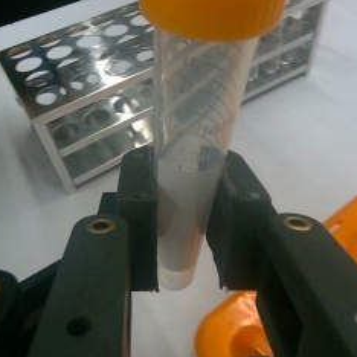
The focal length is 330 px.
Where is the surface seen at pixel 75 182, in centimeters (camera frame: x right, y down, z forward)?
(-7.5, 0.3, 23.8)

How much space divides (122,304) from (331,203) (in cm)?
20.1

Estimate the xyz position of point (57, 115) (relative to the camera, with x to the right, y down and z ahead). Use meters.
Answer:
(-0.073, -0.038, 0.195)

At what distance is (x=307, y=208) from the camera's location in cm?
22.1

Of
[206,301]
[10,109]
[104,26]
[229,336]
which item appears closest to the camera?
[229,336]

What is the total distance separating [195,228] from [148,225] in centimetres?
2.0

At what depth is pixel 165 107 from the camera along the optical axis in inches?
2.66

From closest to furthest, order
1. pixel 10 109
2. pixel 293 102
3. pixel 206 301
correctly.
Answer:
1. pixel 206 301
2. pixel 293 102
3. pixel 10 109

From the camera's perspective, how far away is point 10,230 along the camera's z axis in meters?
0.226

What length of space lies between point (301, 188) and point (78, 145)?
154 mm

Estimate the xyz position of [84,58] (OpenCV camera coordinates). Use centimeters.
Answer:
(-6.5, -8.3, 22.6)

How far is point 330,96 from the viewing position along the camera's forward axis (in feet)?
0.963

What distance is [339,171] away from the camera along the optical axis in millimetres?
239

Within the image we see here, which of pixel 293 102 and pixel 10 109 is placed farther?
pixel 10 109

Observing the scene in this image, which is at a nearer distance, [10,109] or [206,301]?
[206,301]

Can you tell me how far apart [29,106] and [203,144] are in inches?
6.39

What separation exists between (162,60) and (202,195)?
0.037 meters

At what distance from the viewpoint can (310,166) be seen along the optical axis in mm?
244

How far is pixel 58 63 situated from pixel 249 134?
0.153 m

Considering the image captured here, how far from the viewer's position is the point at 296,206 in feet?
0.730

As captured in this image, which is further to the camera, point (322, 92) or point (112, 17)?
point (322, 92)

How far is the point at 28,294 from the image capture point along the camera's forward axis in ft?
0.210

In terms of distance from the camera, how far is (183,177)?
7.9 cm
